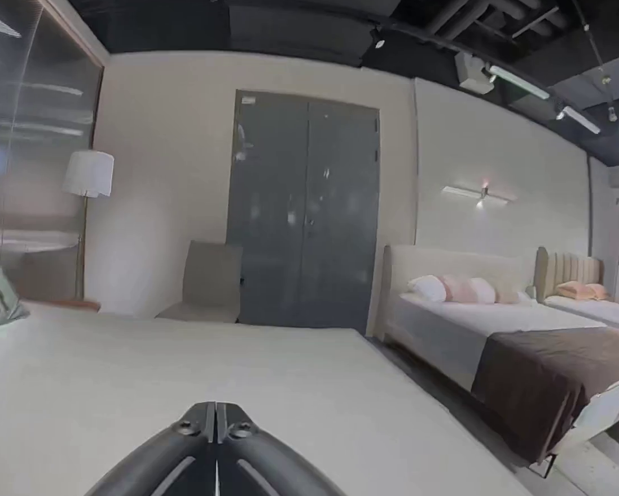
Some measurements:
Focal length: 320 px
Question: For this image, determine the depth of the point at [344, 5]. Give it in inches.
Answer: 83.2in.

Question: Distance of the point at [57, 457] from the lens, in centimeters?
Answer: 32.8cm.

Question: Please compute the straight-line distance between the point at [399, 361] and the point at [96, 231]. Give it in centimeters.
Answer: 294.1cm.

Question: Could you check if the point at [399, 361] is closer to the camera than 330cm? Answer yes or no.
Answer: Yes.

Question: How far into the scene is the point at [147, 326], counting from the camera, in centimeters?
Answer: 110.6cm.

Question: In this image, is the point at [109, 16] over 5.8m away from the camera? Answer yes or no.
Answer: No.

